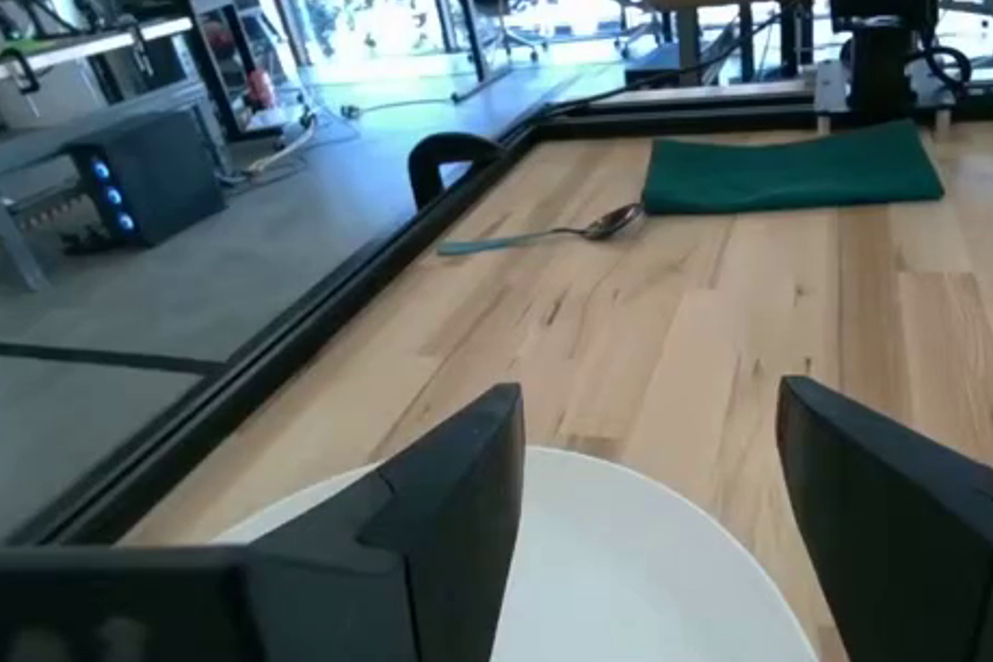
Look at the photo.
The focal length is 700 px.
### How far ahead of your fingertips is the spoon near 621,217, counting only the way the gripper faces?
Options: 17.4 inches | 33.4 inches
17.4 inches

### Does the extended centerline of the gripper come within 1.6 inches of the spoon near 621,217?
Options: Yes | No
No

